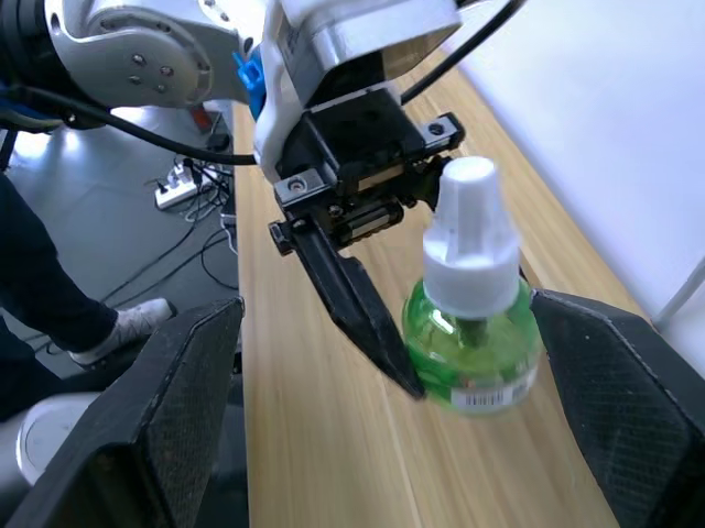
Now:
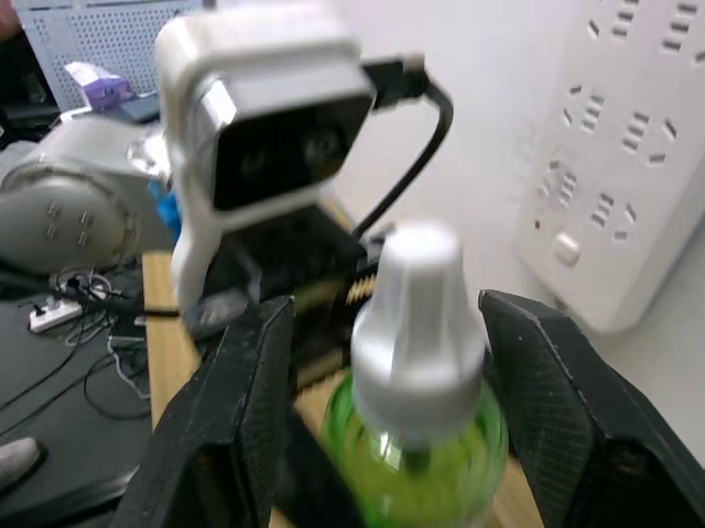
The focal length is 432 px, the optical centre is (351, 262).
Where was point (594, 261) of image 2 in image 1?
out of view
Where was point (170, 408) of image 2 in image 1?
on the gripper
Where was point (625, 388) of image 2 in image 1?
on the gripper
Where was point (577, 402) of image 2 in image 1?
on the gripper
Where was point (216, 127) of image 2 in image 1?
moved
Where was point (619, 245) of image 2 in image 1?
out of view
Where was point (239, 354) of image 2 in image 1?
on the gripper
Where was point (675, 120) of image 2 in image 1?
out of view
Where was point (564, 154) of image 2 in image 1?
out of view
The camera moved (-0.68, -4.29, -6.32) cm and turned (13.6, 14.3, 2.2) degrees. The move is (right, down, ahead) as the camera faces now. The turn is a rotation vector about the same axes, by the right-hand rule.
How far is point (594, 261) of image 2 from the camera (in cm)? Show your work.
Same point in image 1: out of view, so can't triangulate
Depth by eye ≈ 24.0 cm
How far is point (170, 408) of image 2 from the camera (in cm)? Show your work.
Same point in image 1: it moves with the camera, so can't triangulate
Depth by eye ≈ 6.5 cm
